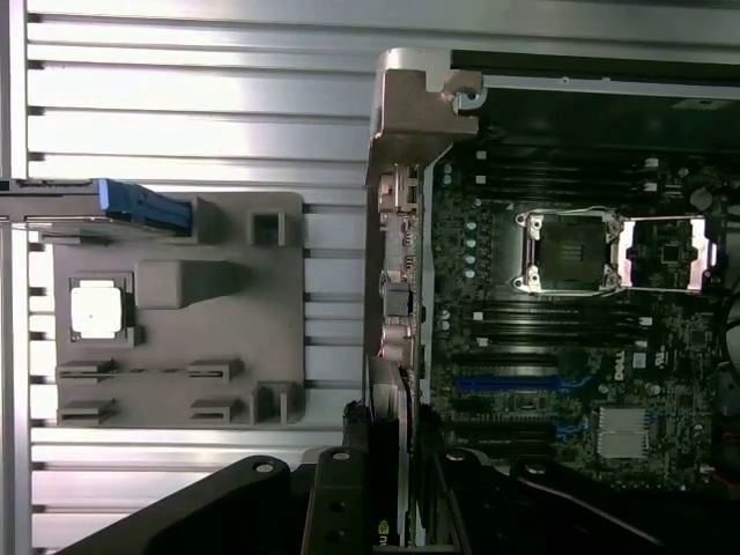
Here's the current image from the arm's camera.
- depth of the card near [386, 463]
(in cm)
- 13.1 centimeters
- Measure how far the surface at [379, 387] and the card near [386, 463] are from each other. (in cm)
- 2.6 centimeters
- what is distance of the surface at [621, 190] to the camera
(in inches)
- 15.6 inches
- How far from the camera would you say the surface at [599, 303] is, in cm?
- 40.1 centimeters
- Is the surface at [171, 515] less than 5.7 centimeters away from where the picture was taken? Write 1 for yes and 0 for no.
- 0
